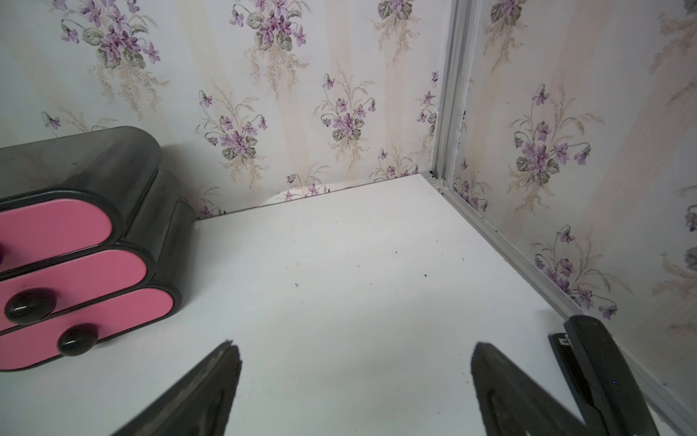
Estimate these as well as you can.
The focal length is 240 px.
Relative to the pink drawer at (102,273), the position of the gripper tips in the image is lower.
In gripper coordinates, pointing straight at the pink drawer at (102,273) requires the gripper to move down.
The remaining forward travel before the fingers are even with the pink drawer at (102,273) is 14 cm.
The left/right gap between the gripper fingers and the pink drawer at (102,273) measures 26 cm left.
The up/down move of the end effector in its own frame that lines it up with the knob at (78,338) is 14 cm down.
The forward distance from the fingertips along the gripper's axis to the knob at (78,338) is 12 cm.
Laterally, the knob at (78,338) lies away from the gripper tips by 30 cm left.
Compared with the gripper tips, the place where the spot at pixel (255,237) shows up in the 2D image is higher.
